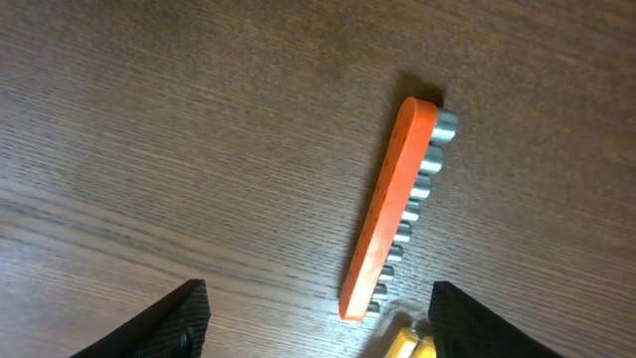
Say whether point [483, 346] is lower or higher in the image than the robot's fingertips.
lower

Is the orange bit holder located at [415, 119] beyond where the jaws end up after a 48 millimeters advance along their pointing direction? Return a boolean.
true

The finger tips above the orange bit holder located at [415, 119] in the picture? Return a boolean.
false

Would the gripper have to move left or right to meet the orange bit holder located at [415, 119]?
right

